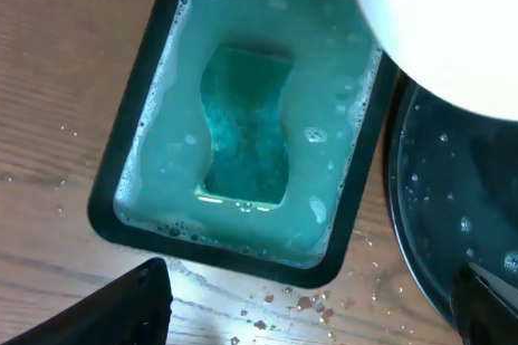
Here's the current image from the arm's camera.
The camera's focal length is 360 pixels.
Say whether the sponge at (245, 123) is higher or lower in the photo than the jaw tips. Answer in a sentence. The sponge at (245, 123) is higher in the photo.
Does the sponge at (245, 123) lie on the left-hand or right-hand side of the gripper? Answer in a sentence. The side of the gripper that the sponge at (245, 123) is on is the left.
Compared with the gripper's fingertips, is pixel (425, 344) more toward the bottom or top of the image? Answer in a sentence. Pixel (425, 344) is nearer the bottom of the image than the gripper's fingertips.
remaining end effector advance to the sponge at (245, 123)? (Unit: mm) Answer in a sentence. Projected onto the approach axis, the distance from the fingertips to the sponge at (245, 123) comes to 205 mm.
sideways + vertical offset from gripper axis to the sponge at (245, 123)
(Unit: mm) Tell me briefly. Move the gripper 54 mm left and 38 mm down.
